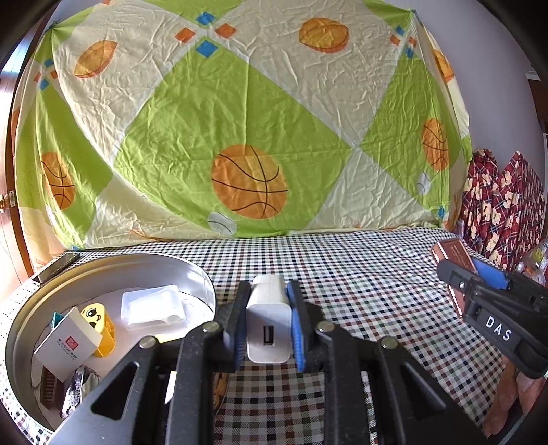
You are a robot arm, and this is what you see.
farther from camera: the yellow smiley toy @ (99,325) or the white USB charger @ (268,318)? yellow smiley toy
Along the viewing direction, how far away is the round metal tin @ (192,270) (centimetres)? 24
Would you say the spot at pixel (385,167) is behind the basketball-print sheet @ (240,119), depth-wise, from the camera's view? yes
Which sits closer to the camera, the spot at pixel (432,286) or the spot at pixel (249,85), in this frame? spot at pixel (432,286)
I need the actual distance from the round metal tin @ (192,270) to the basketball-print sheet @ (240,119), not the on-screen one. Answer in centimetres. 30
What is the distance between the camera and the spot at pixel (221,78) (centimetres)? 33
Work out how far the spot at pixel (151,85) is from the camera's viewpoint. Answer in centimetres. 30
